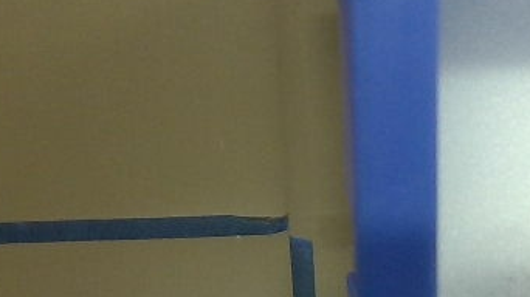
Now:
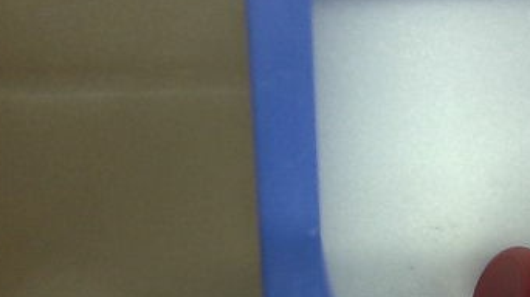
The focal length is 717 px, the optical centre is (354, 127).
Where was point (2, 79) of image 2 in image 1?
out of view
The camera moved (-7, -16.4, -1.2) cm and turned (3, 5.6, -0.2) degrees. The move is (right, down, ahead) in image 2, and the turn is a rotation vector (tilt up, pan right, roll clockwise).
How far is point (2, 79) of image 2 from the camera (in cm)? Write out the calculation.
Match in image 1: out of view, so can't triangulate
Depth ≈ 25.3 cm
